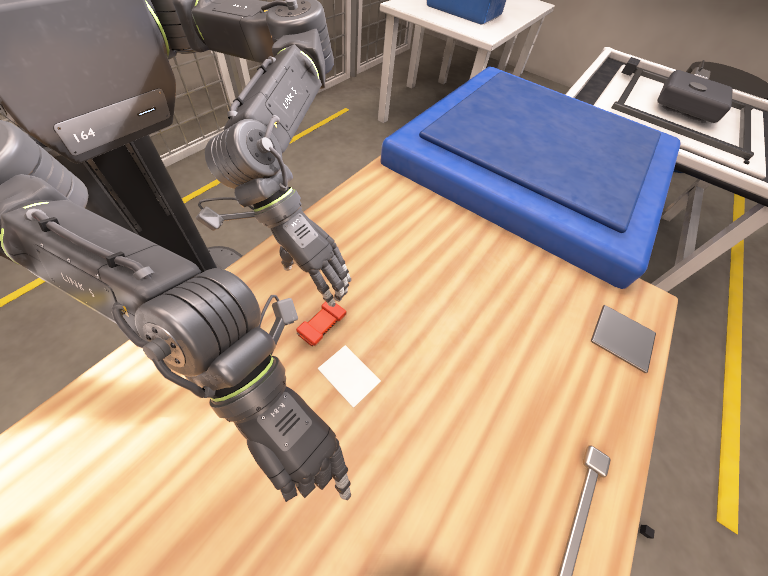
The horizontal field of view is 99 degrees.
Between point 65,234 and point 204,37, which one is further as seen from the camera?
point 204,37

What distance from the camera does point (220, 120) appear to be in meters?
2.347

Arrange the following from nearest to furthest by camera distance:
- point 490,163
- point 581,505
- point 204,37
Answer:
point 581,505 → point 204,37 → point 490,163

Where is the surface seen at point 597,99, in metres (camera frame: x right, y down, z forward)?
(1.023, -0.903, 1.560)

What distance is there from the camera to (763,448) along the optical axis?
1.377 m

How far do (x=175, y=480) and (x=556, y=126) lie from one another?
1302 mm

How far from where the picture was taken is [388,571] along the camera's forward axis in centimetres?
45.9

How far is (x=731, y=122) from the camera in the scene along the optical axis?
150.4 centimetres

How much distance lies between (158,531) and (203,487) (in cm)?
7.0

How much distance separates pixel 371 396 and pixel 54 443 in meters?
0.499

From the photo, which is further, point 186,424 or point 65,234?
point 186,424

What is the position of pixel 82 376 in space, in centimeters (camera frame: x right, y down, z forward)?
(-52.4, 15.4, 56.5)

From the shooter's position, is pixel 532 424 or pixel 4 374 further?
pixel 4 374

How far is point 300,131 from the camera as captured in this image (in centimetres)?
236.9

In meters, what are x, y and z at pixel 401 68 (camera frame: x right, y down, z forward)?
(0.169, -2.120, 3.144)

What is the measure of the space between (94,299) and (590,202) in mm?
974

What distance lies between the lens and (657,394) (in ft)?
2.146

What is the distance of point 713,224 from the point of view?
222.9cm

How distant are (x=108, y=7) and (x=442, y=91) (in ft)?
9.666

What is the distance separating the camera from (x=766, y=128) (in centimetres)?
156.4

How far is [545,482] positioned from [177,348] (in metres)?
0.591

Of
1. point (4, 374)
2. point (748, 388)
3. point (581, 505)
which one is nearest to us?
point (581, 505)

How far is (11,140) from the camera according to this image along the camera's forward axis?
31.1cm
